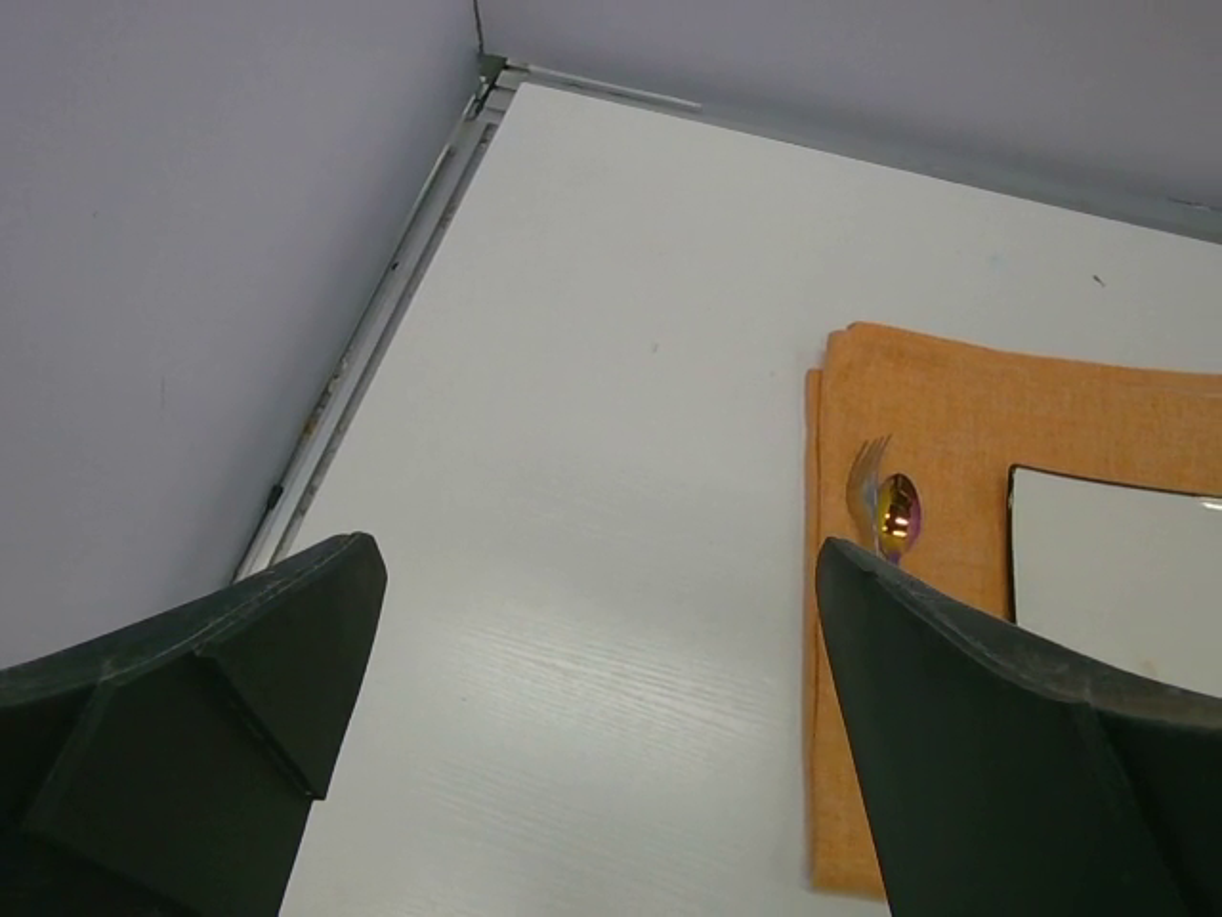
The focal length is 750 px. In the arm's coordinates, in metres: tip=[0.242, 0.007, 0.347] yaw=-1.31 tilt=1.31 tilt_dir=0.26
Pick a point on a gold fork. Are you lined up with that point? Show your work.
Gold fork: pixel (863, 476)
Where the gripper would land, going straight down: (607, 717)
Error right in the image: about 0.170 m
Error up in the image: about 0.155 m
Image right, in the arm's axes = (cos(yaw), sin(yaw)) = (cos(-1.31), sin(-1.31)) = (0.258, -0.966)
Image up, in the arm's axes = (-sin(yaw), cos(yaw)) = (0.966, 0.258)
Move = error right * image right + error up * image up = 0.170 * (0.258, -0.966) + 0.155 * (0.966, 0.258) = (0.194, -0.124) m
New position = tip + move = (0.242, 0.007) + (0.194, -0.124) = (0.436, -0.117) m
Length of the move = sqrt(0.194^2 + (-0.124)^2) = 0.230 m
Lined up (within 0.02 m)? 0.230 >= 0.02, so no
